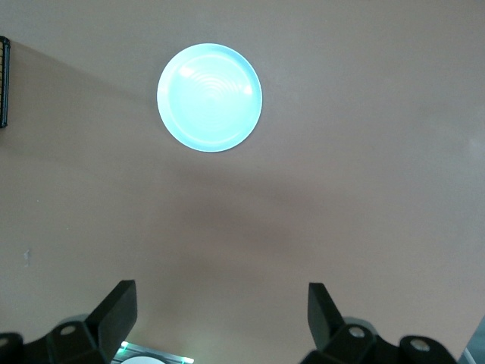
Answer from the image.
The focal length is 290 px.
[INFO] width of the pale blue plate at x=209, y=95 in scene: 7.3 in.
